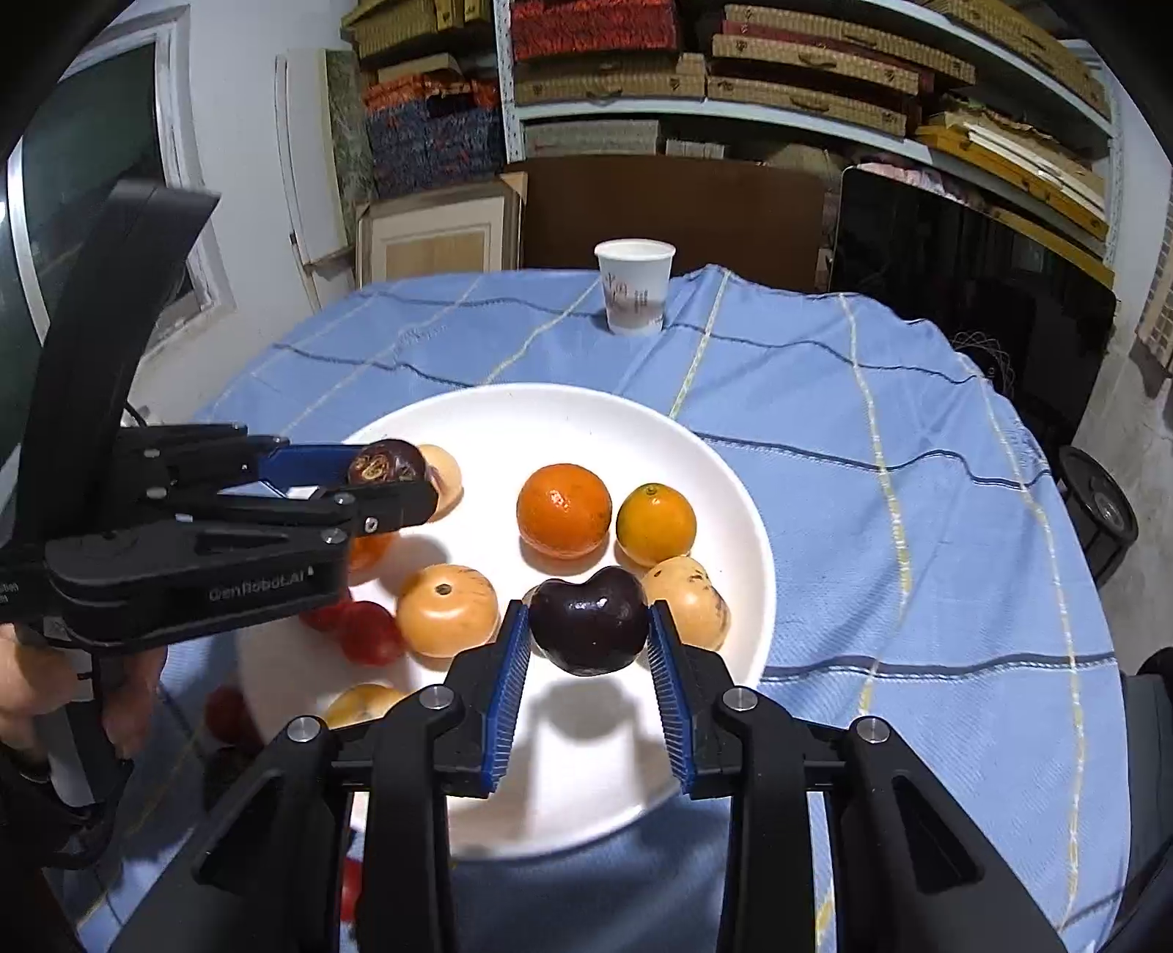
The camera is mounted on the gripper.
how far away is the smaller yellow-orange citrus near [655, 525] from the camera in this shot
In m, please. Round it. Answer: Somewhere near 0.20 metres.
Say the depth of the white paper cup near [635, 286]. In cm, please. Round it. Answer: About 37 centimetres.
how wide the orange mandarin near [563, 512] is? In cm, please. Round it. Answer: It's about 4 centimetres across.
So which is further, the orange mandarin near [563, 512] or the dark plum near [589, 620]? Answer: The orange mandarin, by depth.
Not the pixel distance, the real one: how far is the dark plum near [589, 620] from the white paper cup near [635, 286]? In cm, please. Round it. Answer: Around 34 centimetres.
